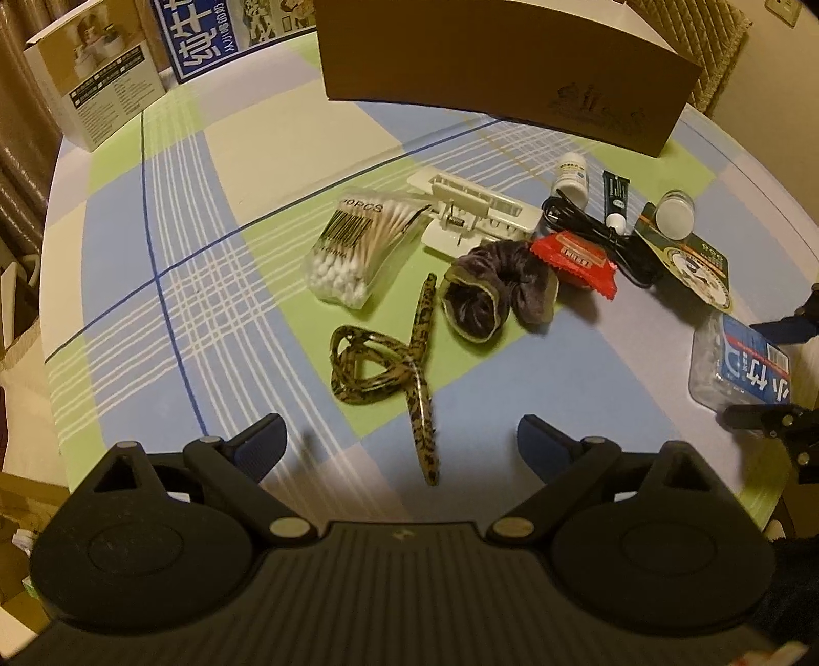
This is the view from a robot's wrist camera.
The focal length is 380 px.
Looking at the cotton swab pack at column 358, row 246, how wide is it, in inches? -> 1.6 in
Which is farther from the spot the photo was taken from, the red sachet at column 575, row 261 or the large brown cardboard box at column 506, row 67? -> the large brown cardboard box
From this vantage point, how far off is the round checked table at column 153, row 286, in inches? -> 9.1 in
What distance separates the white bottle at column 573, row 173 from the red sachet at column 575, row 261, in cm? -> 9.5 cm
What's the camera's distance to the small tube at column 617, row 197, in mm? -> 248 mm
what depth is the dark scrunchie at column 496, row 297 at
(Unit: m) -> 0.171 m
